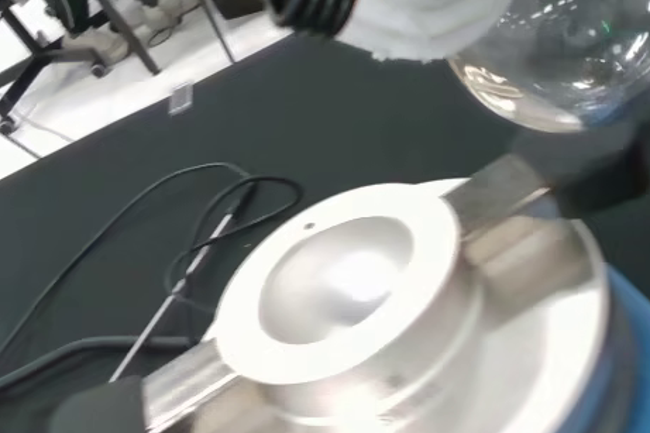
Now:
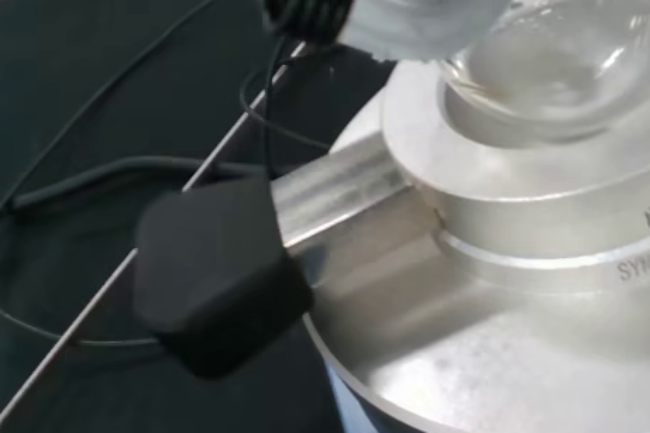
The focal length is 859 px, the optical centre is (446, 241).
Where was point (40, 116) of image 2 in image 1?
[2, 309]
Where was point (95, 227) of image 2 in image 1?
[49, 405]
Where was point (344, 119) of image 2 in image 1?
hidden
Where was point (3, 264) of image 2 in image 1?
out of view
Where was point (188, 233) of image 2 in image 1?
[85, 425]
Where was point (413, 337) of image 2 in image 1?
out of view
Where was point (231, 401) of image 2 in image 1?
out of view
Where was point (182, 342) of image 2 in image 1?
out of view
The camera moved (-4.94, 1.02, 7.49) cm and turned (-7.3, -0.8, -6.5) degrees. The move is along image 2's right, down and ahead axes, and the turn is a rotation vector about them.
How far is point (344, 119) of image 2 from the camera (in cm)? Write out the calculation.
Same point in image 1: hidden, so can't triangulate
Depth ≈ 39.6 cm
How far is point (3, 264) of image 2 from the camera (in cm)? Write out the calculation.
Same point in image 1: out of view, so can't triangulate
Depth ≈ 40.1 cm
